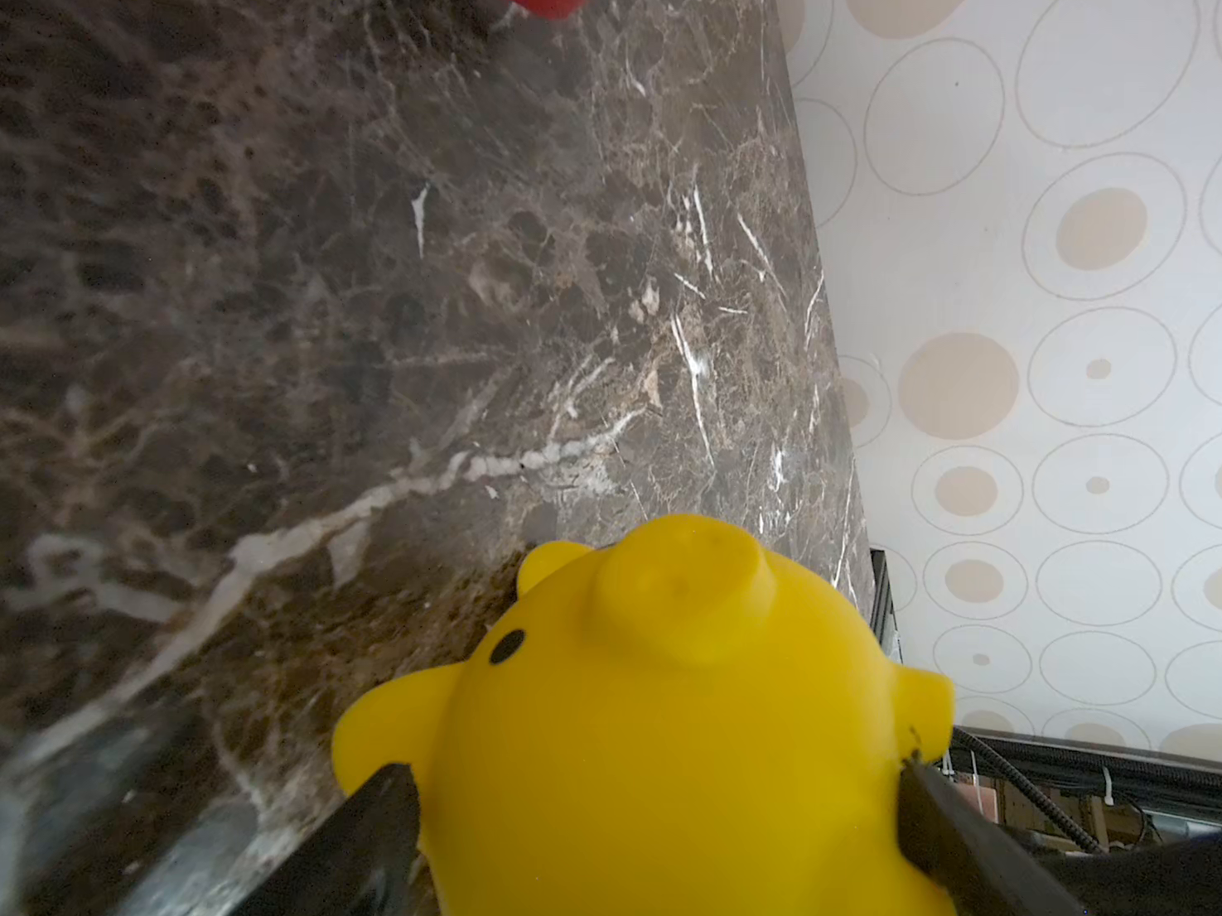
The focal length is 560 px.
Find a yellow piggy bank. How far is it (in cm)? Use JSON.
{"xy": [658, 749], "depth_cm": 7.9}
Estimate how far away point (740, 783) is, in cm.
7.7
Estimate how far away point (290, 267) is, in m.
0.111
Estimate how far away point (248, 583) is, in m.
0.102
